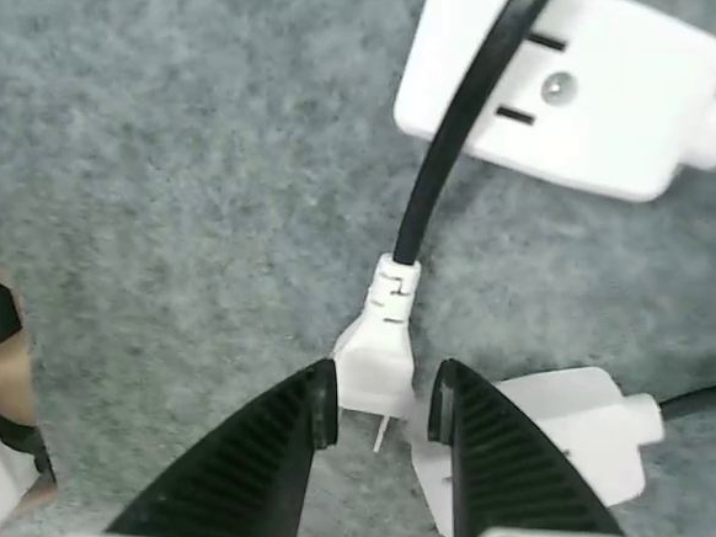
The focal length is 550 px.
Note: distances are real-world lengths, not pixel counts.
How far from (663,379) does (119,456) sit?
0.528 ft

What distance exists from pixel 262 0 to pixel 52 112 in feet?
0.19

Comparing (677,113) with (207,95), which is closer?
(677,113)

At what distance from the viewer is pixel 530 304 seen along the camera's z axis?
0.437 feet

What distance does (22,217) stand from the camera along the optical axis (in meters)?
0.14

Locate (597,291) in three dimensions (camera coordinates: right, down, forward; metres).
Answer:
(0.056, 0.005, 0.129)

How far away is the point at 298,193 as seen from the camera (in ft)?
0.43

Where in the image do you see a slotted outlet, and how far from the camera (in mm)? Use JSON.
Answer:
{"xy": [609, 84], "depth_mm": 93}

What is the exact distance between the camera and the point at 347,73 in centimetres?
11.5

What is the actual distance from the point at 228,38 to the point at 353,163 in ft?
0.12

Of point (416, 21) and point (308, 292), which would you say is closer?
point (416, 21)

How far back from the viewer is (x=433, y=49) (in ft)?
0.31

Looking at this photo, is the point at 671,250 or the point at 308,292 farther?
the point at 308,292

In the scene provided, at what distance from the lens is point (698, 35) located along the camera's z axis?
0.09 meters

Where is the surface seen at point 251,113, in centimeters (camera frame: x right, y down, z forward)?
(-2.3, -3.3, 12.2)

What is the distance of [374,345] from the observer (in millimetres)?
126

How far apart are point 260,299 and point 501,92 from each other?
8.0cm

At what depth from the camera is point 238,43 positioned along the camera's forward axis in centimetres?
11.5
